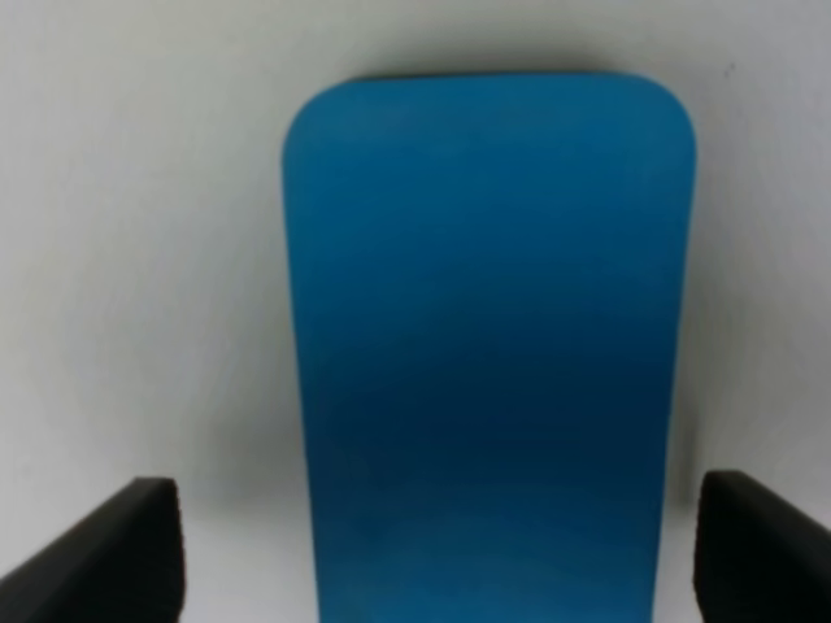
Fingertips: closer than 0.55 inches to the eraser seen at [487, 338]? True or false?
False.
